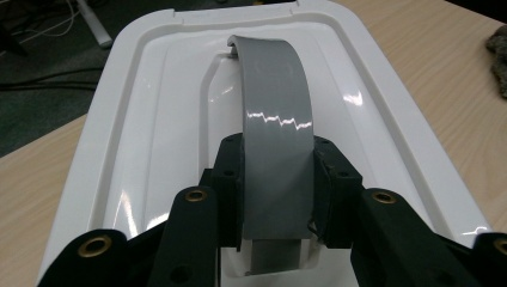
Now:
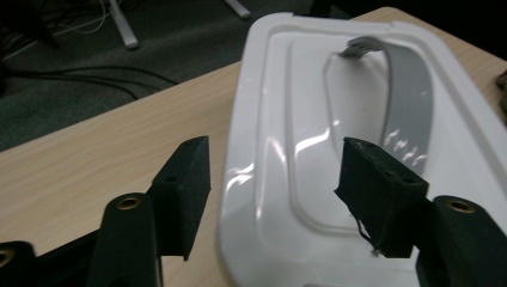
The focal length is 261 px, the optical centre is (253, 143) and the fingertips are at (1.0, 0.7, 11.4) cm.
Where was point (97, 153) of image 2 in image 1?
[42, 181]
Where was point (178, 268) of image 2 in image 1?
out of view
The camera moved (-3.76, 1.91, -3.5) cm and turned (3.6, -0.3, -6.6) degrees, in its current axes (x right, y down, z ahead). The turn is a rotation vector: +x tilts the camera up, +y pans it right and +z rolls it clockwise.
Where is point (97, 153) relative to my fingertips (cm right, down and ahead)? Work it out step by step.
Same point in image 1: (42, 181)
Lens distortion: small
Without the rotation = (42, 181) rotated by (-3.6, 0.3, 6.6) degrees = (39, 173)
Parallax in x = 39 - 97 = -58 px
Pixels from centre = 39 - 253 = -214 px
Depth = (focal length * move right - pixels from centre * move ahead) / parallax = (261 * (-3.76) - (-214) * (-3.5)) / (-58) = (-981.36 - 749) / (-58) = -1730.36 / (-58) = 29.8 cm
Right of the camera: about -18.0 cm
Down from the camera: about 1.1 cm
From the fingertips = (right, down, depth) - fingertips = (-18.0, 1.1, 29.8) - (1.0, 0.7, 11.4) = (-19.0, 0.4, 18.4) cm
Would the fingertips close on that exact spot? no
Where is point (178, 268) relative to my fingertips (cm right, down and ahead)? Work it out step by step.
Same point in image 1: out of view, so can't triangulate
Depth by eye: about 22.9 cm
Right of the camera = (x - centre x) * depth / focal length = (178 - 253) * 22.9 / 261 = -6.6 cm
Down from the camera = (y - centre y) * depth / focal length = (268 - 143) * 22.9 / 261 = 11.0 cm
From the fingertips = (right, down, depth) - fingertips = (-6.6, 11.0, 22.9) - (1.0, 0.7, 11.4) = (-7.6, 10.3, 11.5) cm
Would the fingertips close on that exact spot? no
